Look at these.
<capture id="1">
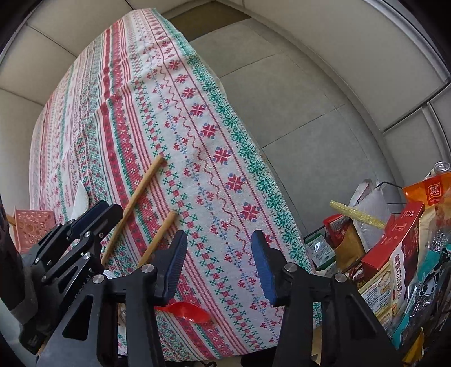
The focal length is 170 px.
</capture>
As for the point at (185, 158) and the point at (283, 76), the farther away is the point at (283, 76).
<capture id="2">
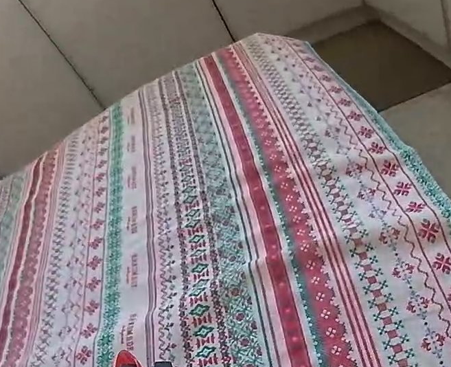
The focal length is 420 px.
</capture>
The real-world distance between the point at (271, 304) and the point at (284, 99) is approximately 11 inches.
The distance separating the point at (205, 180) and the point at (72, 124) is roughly 33 inches.
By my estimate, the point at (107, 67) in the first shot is 9 inches from the camera.
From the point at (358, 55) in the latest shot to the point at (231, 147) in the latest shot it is 32 inches.
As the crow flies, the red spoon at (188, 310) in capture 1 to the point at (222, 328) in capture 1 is 2 inches.
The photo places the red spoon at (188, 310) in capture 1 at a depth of 6 inches.
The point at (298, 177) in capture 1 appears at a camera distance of 18 inches.
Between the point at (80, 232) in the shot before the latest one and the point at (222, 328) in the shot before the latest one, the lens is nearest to the point at (80, 232) in the shot before the latest one.
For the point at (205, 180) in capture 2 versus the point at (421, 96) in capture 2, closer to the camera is the point at (205, 180) in capture 2.
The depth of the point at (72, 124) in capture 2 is 46 inches.
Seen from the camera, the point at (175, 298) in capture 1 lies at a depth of 7 inches.
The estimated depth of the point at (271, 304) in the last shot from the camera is 12 inches.
